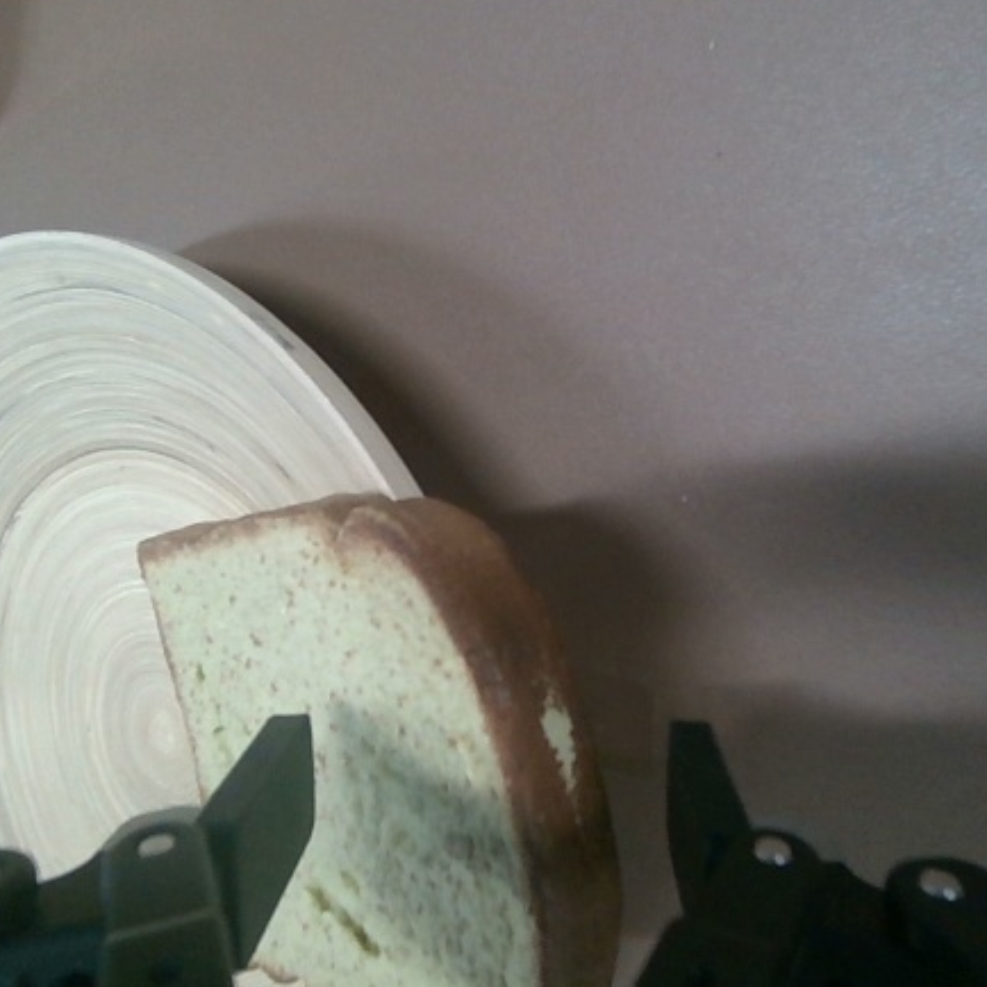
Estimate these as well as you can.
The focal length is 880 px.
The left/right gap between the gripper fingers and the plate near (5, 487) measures 16.4 cm left.
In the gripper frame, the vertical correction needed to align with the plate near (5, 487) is 3.2 cm up.
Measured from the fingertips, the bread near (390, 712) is 2.4 cm away.
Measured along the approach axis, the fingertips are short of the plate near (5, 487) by 12.3 cm.
